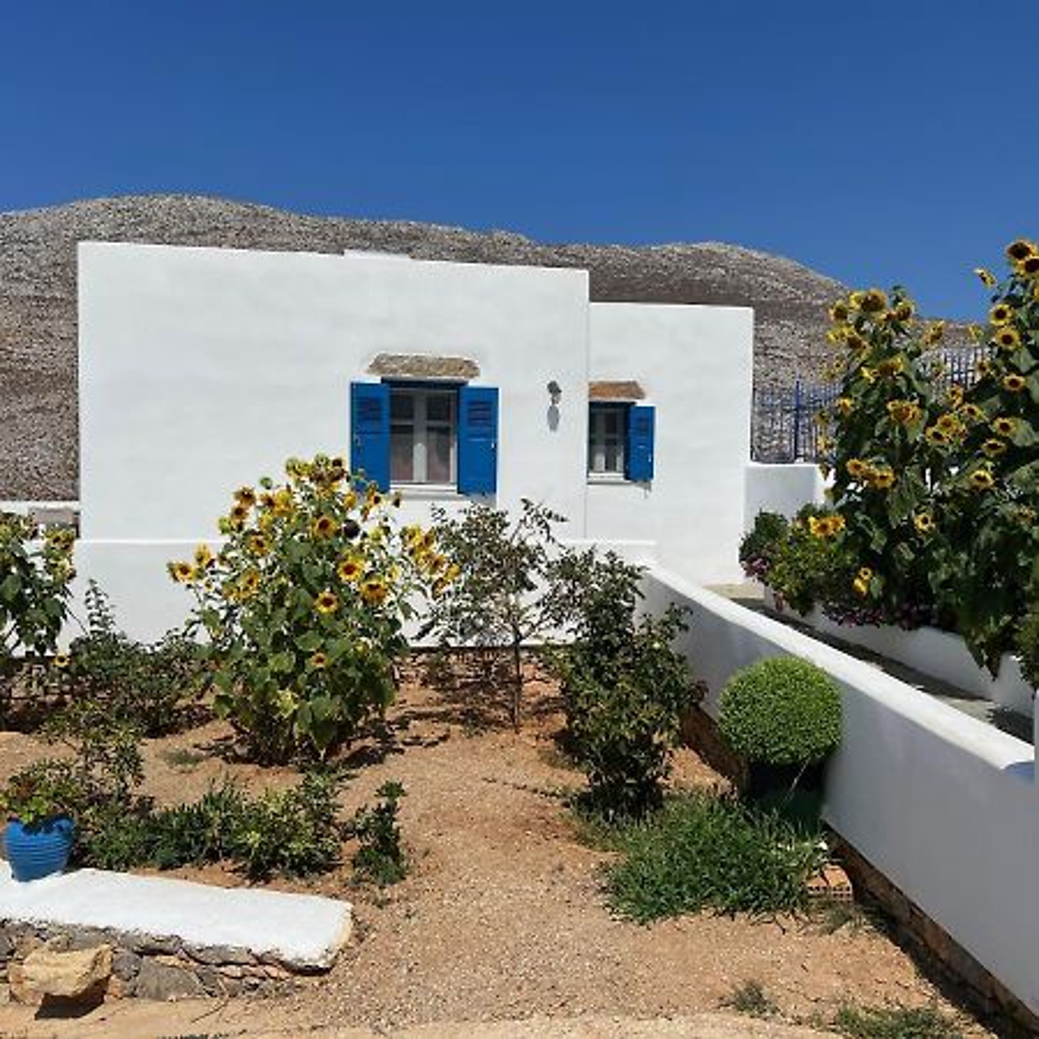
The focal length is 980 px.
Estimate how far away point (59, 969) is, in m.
4.078
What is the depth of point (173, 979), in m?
4.230
